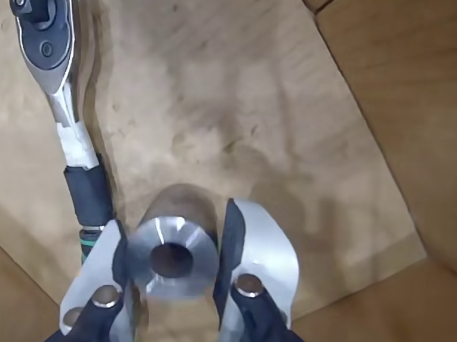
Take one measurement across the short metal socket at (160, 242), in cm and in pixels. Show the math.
True span ≈ 3.3 cm
Edges: (128, 242), (216, 242)
Span in the image = 216 - 128 = 88 px
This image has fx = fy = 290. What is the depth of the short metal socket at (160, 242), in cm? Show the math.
Depth = focal length · true span / span in the image = 290 · 3.3 / 88 = 10.9 cm
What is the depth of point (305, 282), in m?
0.174
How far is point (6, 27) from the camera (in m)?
0.136
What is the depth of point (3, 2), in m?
0.132
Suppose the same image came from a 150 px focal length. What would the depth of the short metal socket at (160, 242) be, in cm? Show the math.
Depth = focal length · true span / span in the image = 150 · 3.3 / 88 = 5.6 cm
